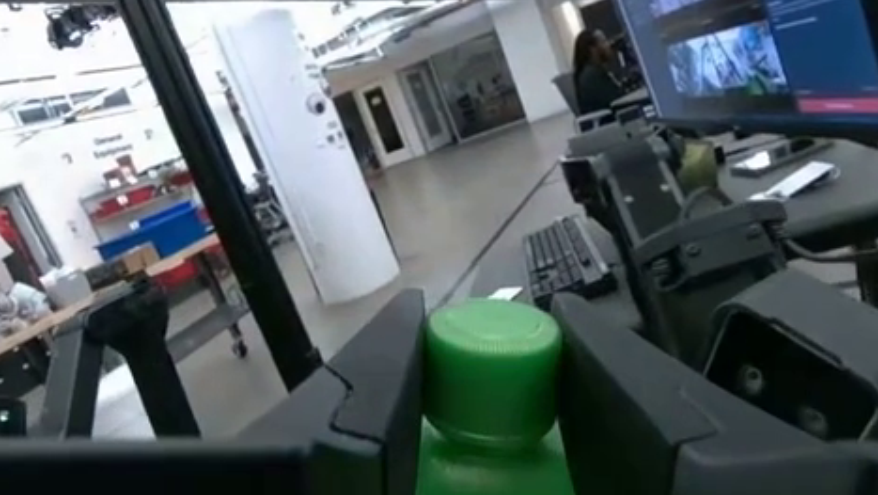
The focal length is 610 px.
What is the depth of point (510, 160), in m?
5.851
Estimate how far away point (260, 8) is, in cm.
480.5
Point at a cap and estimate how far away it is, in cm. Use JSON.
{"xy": [491, 335], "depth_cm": 9.0}
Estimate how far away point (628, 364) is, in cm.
7.5
